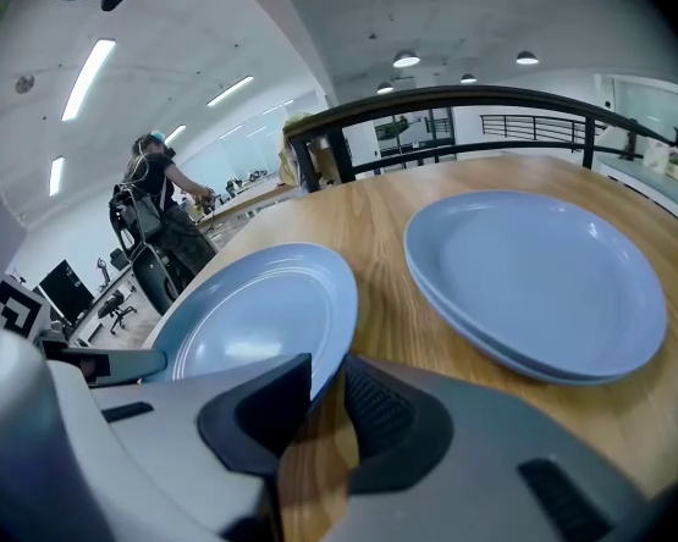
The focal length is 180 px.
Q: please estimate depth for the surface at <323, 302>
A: 6.5 inches
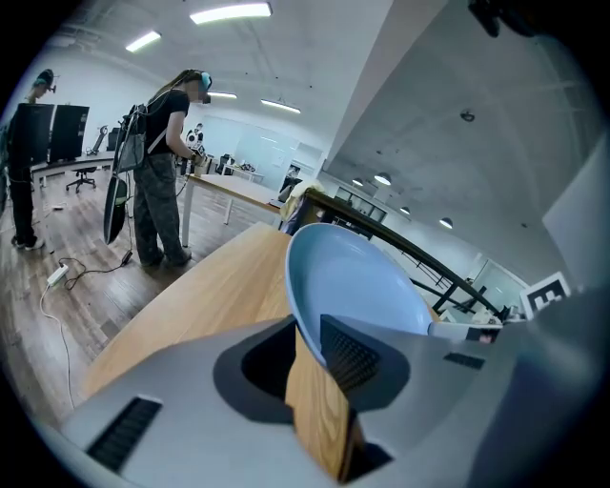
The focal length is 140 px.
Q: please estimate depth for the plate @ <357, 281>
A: 7.1 inches
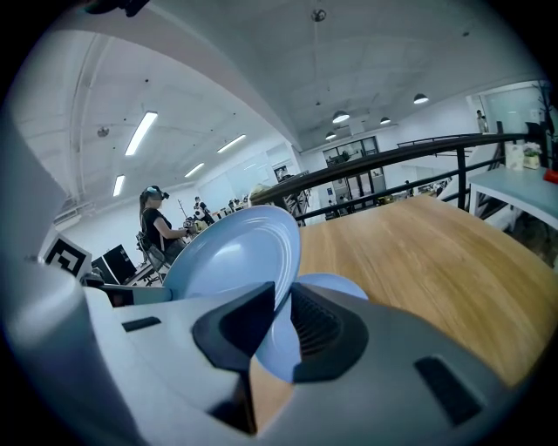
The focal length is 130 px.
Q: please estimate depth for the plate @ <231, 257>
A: 7.6 inches
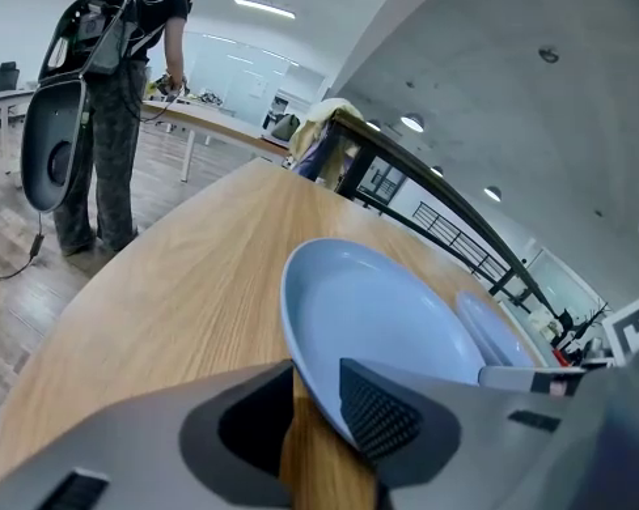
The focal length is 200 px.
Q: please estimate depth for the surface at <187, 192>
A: 64.5 inches
